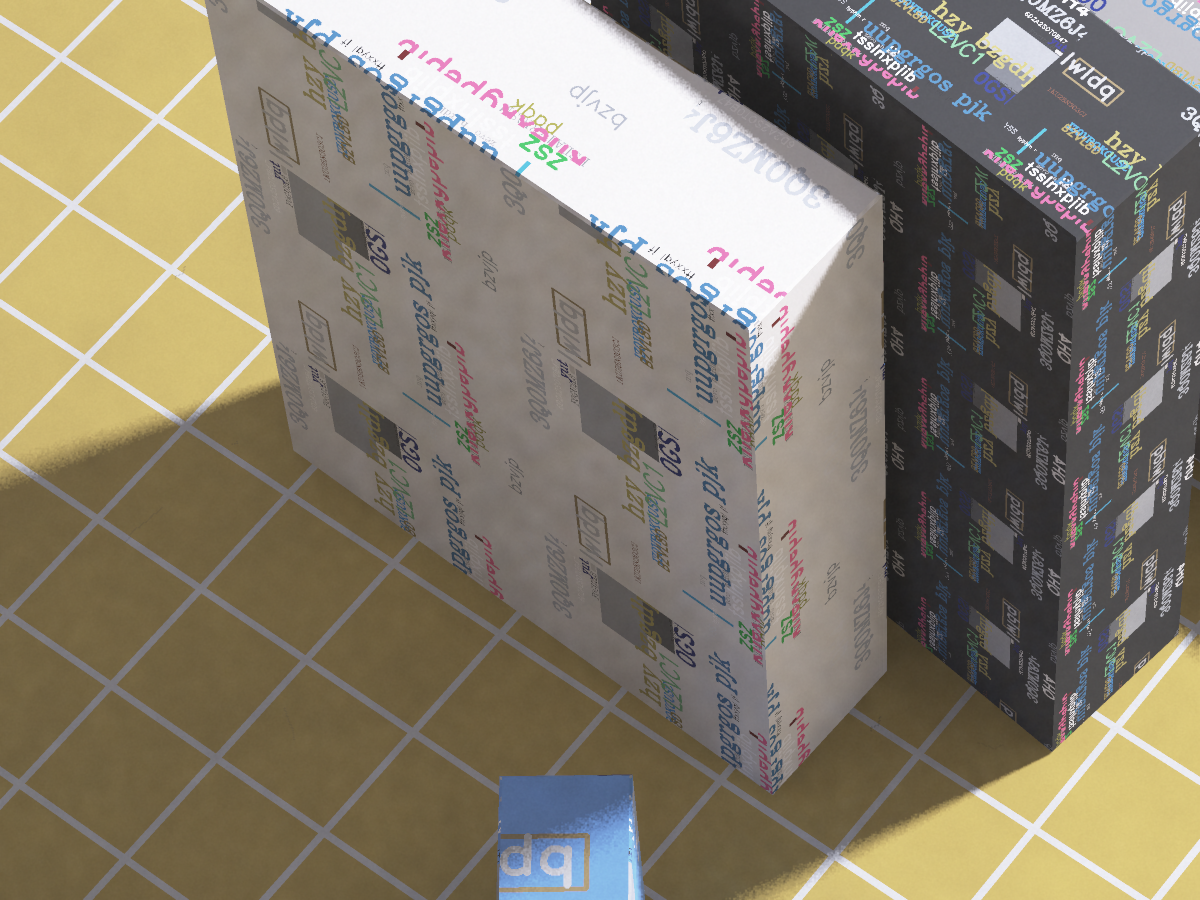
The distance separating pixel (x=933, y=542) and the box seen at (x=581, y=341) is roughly 0.16 m.
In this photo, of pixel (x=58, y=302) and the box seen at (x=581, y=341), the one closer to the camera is the box seen at (x=581, y=341).
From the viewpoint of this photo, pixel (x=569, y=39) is 1.37 m away.
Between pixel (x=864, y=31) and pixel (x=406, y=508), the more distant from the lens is pixel (x=406, y=508).
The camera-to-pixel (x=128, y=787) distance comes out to 1.55 m.
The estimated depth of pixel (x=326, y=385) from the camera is 1.55 m.
